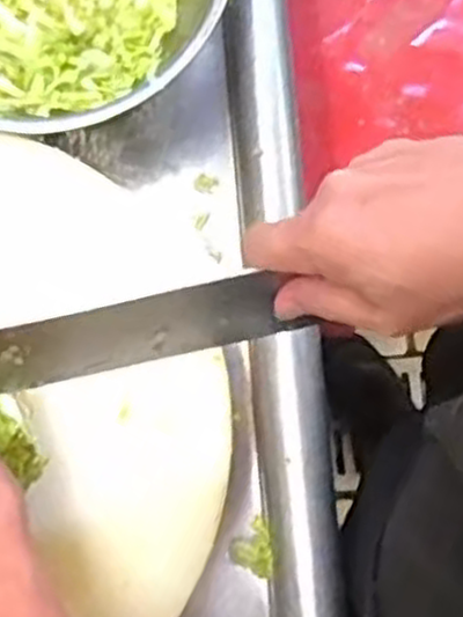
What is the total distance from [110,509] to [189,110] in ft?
0.953

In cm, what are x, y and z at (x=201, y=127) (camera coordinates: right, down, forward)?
(-2.2, -13.3, 64.1)

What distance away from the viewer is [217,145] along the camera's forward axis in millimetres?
639

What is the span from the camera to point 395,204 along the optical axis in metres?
0.356

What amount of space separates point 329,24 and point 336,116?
111mm

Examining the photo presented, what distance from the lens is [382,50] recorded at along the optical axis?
36.17 inches

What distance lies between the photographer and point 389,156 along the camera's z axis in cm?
37.9

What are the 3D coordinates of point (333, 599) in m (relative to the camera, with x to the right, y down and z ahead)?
(0.062, 0.173, 0.559)

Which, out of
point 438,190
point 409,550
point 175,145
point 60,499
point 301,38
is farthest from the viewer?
point 301,38

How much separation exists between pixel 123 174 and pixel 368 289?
306 mm

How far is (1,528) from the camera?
1.347ft

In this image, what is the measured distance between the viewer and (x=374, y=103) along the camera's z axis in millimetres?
911

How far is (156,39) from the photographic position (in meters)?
0.612

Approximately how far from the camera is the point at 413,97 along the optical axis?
0.917m

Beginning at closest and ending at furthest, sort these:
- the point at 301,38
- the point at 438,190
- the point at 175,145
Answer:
the point at 438,190
the point at 175,145
the point at 301,38

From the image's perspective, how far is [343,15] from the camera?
3.070ft

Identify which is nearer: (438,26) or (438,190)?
(438,190)

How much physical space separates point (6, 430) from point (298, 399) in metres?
0.191

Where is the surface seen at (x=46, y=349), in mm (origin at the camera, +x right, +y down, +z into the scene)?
(-88, 18, 430)

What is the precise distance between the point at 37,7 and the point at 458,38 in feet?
1.652

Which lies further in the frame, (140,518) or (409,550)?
(140,518)

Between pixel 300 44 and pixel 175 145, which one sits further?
pixel 300 44

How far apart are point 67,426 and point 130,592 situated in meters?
0.095
